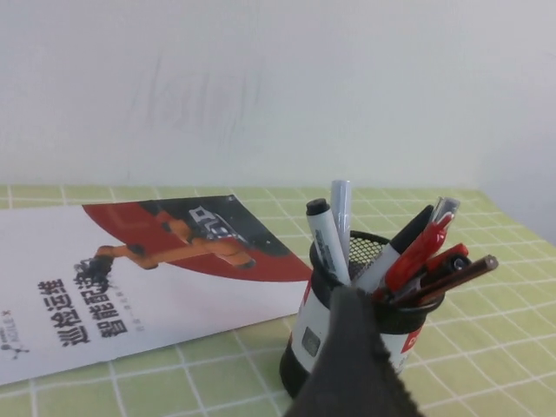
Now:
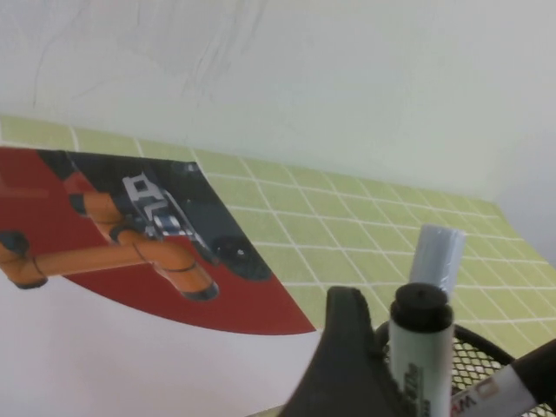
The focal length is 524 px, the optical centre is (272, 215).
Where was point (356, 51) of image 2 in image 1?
[329, 101]
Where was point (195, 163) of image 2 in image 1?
[233, 195]
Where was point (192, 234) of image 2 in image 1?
[236, 235]
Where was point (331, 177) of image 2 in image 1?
hidden
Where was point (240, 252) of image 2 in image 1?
[268, 242]
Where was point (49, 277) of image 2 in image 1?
[159, 263]
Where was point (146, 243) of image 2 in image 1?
[208, 243]
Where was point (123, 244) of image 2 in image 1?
[195, 244]
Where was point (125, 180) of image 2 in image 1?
[190, 211]
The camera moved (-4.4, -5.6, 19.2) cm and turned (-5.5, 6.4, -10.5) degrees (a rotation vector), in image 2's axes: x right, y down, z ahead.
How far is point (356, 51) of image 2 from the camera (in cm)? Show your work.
Match in image 1: (329, 101)
Lens distortion: small
Without the rotation = (329, 101) rotated by (5.5, -6.4, 10.5) degrees = (296, 56)
Disparity in x = 296 - 356 = -60 px
Pixels from centre = 296 - 272 = 24 px
Depth = (focal length × move right - pixels from centre × move ahead) / disparity = (524 × (-4.4) - 24 × 19.2) / (-60) = (-2305.6 - 460.8) / (-60) = -2766.4 / (-60) = 46.1 cm
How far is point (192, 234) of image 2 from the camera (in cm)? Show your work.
Match in image 1: (236, 235)
Lens distortion: small
Without the rotation = (236, 235) rotated by (5.5, -6.4, 10.5) degrees = (178, 172)
Disparity in y = 172 - 234 = -62 px
Pixels from centre = 172 - 215 = -43 px
Depth = (focal length × move down - pixels from centre × move ahead) / disparity = (524 × (-5.6) - (-43) × 19.2) / (-62) = (-2934.4 - (-825.6)) / (-62) = -2108.8 / (-62) = 34.0 cm
